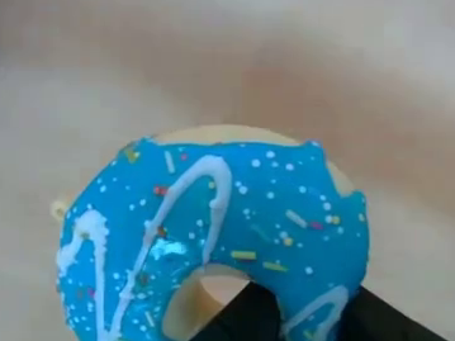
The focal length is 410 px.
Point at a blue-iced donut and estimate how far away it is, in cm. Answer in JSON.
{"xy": [235, 203], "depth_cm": 7.7}
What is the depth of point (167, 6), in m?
0.130
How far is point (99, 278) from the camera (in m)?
0.086
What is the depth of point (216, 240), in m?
0.080
